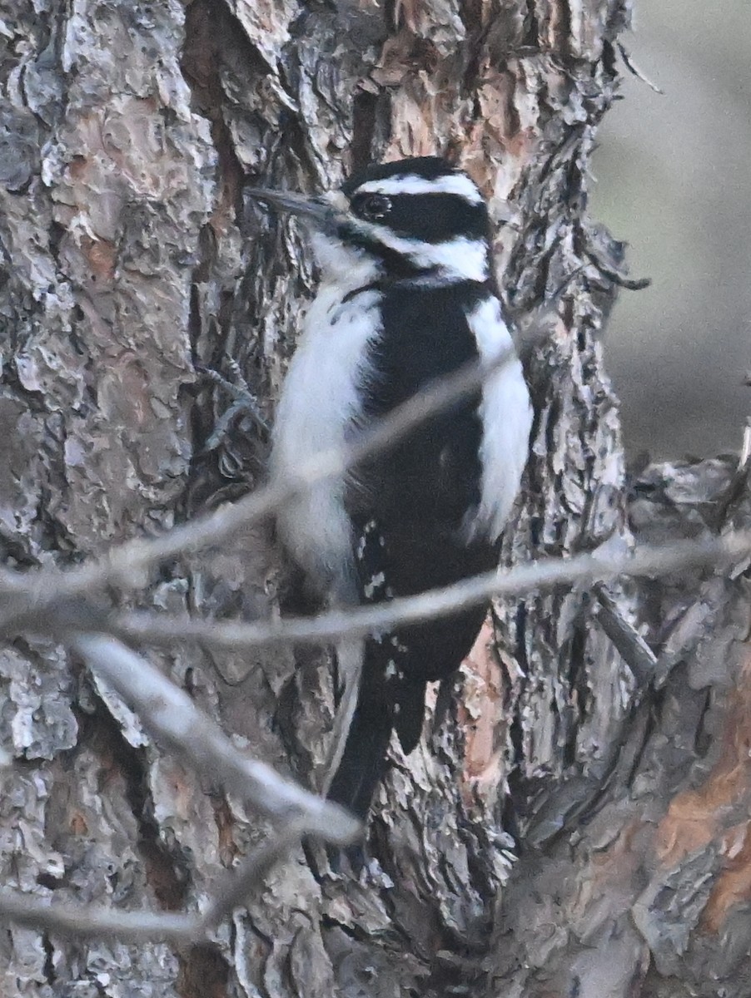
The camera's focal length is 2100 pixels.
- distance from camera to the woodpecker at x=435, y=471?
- approximately 57.6 cm
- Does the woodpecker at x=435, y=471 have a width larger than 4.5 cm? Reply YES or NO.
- YES
